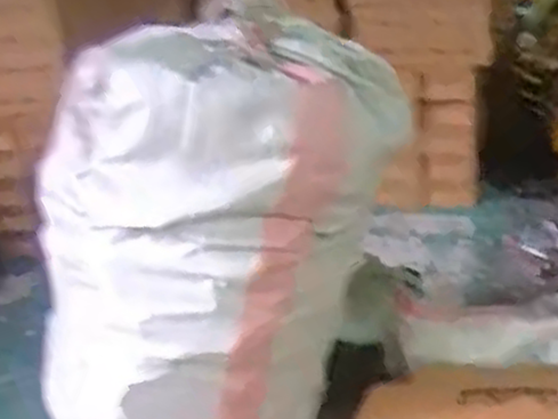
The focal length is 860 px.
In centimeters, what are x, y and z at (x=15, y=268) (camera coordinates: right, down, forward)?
(-64.3, 14.5, 207.5)

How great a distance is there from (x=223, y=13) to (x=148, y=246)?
30.1cm

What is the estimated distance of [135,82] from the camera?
40.07 inches

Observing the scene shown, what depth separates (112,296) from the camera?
3.502 ft

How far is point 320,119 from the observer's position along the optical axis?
965mm

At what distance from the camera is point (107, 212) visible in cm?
104.9

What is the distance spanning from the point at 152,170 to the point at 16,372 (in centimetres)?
97.6

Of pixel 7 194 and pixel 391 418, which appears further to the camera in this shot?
pixel 7 194

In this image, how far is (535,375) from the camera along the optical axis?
1.161m

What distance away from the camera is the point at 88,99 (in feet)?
3.699

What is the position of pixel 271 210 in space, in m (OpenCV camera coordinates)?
(-0.009, 0.001, 0.981)

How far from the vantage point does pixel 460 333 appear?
1.247 meters

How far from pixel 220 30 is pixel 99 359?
0.459 metres

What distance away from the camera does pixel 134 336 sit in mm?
1035

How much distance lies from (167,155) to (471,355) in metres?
0.551

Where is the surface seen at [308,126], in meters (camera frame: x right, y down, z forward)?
(0.033, -0.093, 0.963)

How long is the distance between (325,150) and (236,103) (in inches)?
4.45

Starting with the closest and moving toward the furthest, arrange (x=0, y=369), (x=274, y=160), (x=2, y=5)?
(x=274, y=160), (x=0, y=369), (x=2, y=5)

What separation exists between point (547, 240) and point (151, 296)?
1.192 meters

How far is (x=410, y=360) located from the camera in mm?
1247

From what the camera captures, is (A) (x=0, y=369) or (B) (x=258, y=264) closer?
(B) (x=258, y=264)

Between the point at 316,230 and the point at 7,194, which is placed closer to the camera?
the point at 316,230

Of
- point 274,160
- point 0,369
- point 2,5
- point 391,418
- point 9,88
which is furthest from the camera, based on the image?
point 9,88
